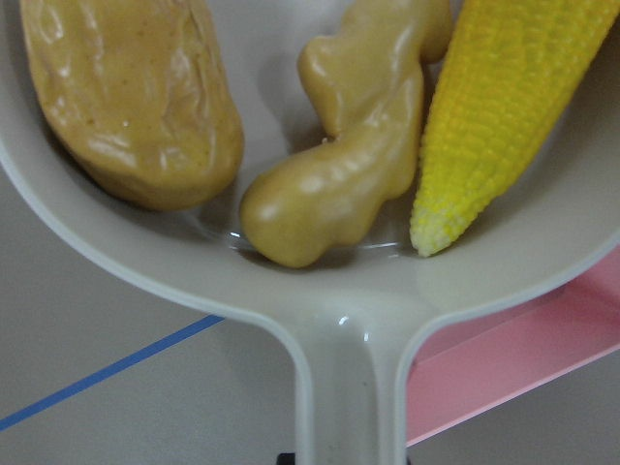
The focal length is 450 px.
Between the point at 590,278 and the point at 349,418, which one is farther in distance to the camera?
the point at 590,278

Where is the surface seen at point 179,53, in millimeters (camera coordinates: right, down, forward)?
(-38, -53, 131)

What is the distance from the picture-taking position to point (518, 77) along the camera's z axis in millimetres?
141

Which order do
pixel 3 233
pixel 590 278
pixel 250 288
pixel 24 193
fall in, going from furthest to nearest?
1. pixel 3 233
2. pixel 590 278
3. pixel 250 288
4. pixel 24 193

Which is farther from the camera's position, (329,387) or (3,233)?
(3,233)

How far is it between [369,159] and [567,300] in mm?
341

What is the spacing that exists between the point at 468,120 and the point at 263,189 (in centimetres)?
7.0

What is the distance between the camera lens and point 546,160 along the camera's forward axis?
0.537 feet

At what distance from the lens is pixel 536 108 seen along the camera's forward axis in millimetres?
142

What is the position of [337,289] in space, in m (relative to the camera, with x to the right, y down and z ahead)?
(0.008, 0.017, 0.140)

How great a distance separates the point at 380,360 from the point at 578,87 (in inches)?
4.80

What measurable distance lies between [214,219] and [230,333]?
0.951ft

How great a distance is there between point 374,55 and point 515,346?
0.327 m

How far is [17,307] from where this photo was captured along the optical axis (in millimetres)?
441

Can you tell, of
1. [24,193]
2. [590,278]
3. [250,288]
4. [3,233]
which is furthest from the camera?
[3,233]

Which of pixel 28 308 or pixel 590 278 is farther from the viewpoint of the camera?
pixel 28 308

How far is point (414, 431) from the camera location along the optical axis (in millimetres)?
353

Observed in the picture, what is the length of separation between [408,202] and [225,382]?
1.111ft

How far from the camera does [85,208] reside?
0.409 ft

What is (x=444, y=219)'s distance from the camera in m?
0.154

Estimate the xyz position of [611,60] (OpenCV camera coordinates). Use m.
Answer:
(0.100, -0.058, 0.148)

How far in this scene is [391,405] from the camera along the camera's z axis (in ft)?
0.375

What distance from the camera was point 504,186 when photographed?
15.2 cm
